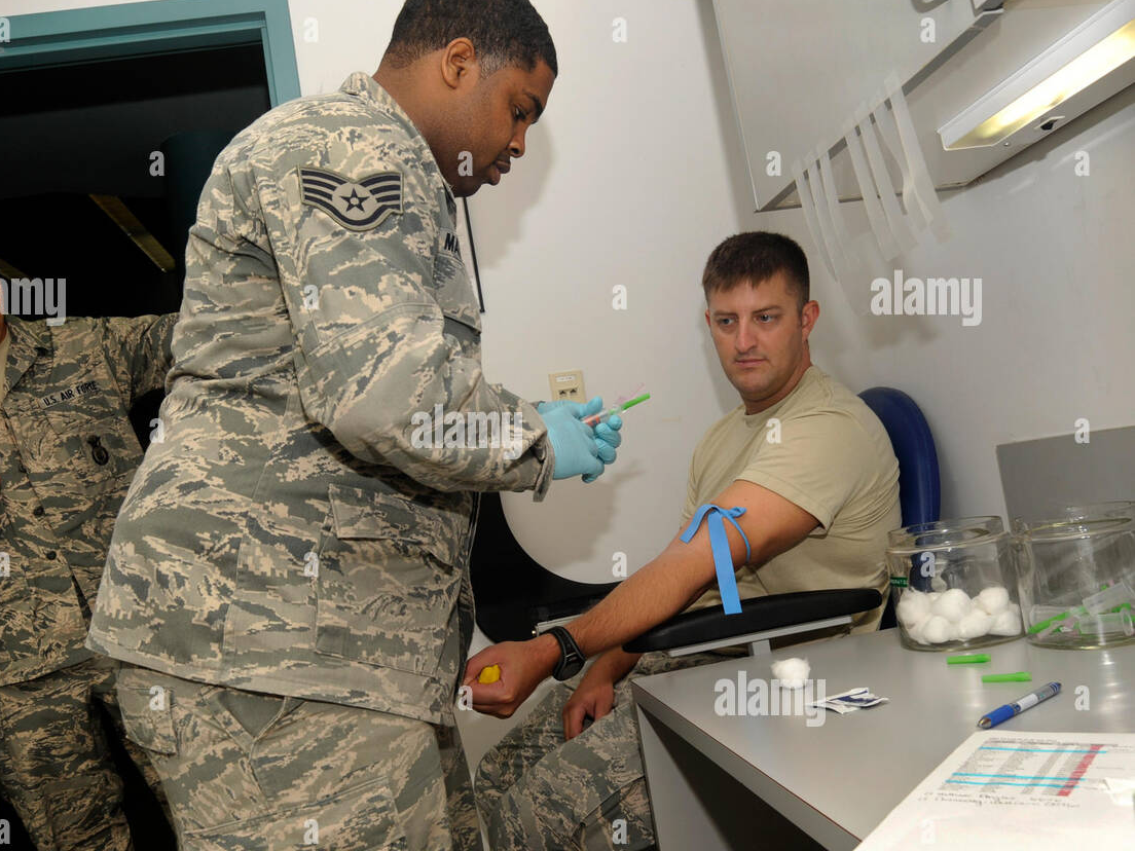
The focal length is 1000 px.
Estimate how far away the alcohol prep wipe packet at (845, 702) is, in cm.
100.5
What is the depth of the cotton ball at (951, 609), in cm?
114.3
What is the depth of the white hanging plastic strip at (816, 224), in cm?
152.4
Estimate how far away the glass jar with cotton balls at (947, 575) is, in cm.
115.9
